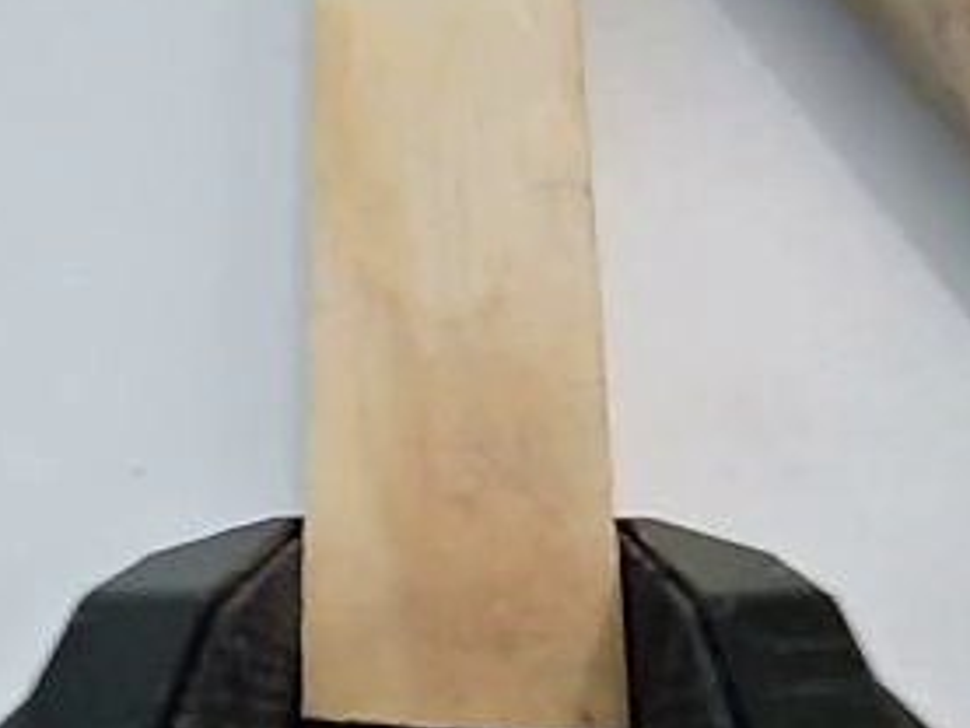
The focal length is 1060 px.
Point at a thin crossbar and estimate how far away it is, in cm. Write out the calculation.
Location: (446, 190)
Opposite edges: (313, 313), (600, 313)
Span in pixels = 600 - 313 = 287 px
Real span: about 2.6 cm
Distance from the camera = focal length * real span / span in pixels = 1060 * 2.6 / 287 = 9.6 cm
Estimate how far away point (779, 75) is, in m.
0.118
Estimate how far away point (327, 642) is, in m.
0.089
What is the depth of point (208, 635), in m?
0.070
